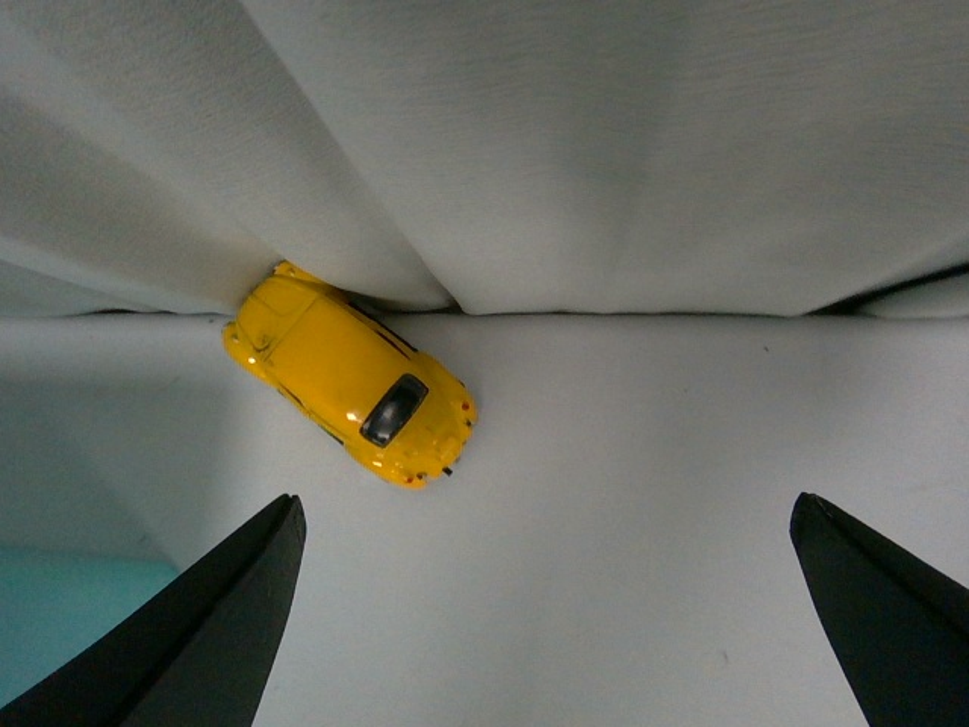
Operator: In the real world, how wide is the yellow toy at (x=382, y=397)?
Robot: Roughly 4.2 centimetres.
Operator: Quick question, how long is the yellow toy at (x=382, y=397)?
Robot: Roughly 9.7 centimetres.
